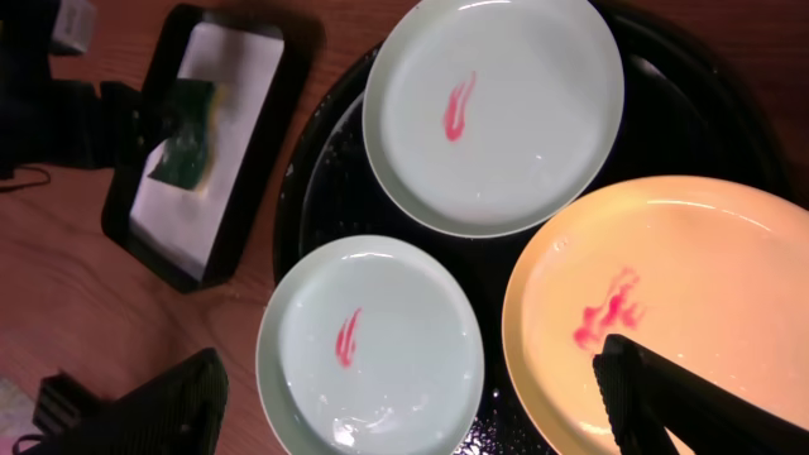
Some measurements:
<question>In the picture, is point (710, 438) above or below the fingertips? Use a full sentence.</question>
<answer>Point (710, 438) appears below the fingertips in the picture.</answer>
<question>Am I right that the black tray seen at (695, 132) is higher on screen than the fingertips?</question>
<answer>Yes.</answer>
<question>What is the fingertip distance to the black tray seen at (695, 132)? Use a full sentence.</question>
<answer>The Euclidean distance from the gripper fingertips to the black tray seen at (695, 132) is 25.8 cm.</answer>
